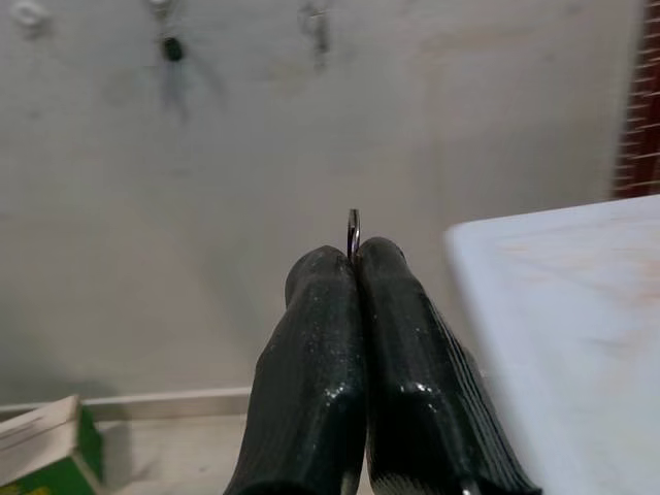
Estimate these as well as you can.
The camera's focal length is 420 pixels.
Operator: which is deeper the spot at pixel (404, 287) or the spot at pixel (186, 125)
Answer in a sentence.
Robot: The spot at pixel (186, 125) is the farther one.
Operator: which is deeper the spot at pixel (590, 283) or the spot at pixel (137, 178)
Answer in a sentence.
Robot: The spot at pixel (137, 178) is the farther one.
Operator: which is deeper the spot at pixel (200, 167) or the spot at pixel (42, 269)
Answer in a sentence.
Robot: The spot at pixel (42, 269) is the farther one.
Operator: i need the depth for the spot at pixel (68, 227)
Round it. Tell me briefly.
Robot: Maybe 87 cm.
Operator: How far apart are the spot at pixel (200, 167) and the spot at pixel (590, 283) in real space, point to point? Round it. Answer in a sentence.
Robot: They're about 69 cm apart.
